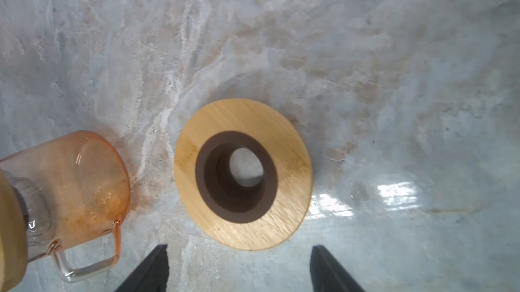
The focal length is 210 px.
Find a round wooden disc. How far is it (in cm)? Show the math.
Pixel: (242, 115)
Opposite edges: (243, 99), (243, 249)
Span in the image = 249 - 99 = 150 px
Physical span ~ 9.7 cm
Distance = focal length * physical span / span in the image = 210 * 9.7 / 150 = 13.6 cm
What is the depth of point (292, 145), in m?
0.123
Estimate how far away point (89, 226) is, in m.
0.182
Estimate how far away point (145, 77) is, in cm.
19.2
